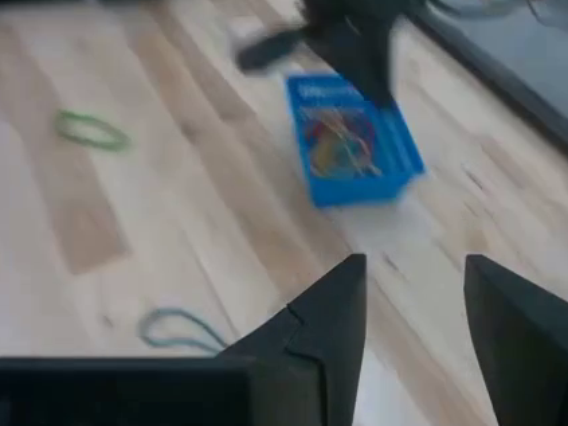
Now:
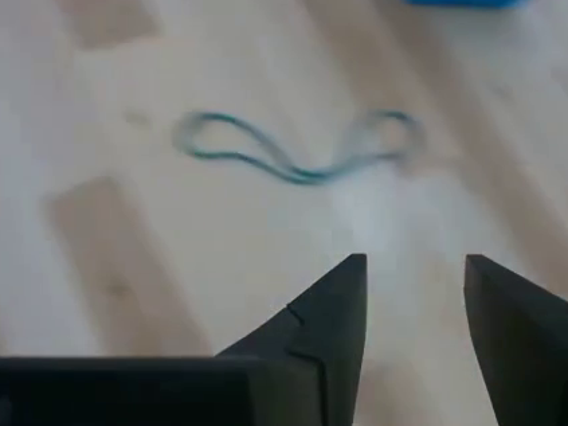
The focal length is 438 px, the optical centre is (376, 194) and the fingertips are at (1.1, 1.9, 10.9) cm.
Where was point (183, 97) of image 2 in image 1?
[146, 298]
